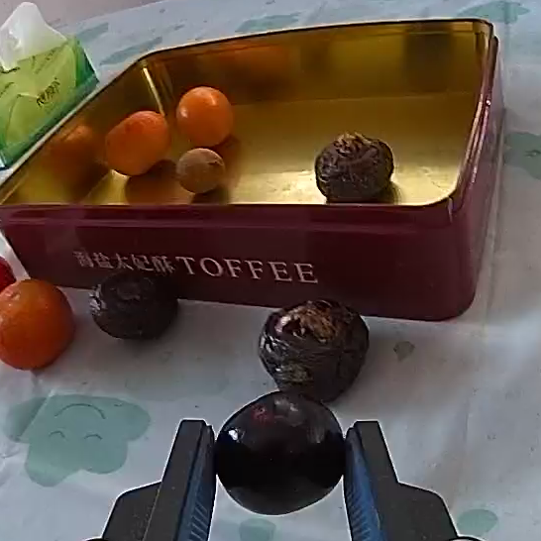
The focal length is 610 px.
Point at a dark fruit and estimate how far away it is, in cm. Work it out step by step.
Position in the image: (280, 454)
Edge pixels: (251, 402), (307, 505)
Span in the image = sqrt((307 - 251)^2 + (505 - 402)^2) = 117 px
Actual span: about 2.3 cm
Depth = focal length * actual span / span in the image = 610 * 2.3 / 117 = 12.0 cm
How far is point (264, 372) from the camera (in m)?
0.225
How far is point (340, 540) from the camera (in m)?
0.166
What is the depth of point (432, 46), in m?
0.320
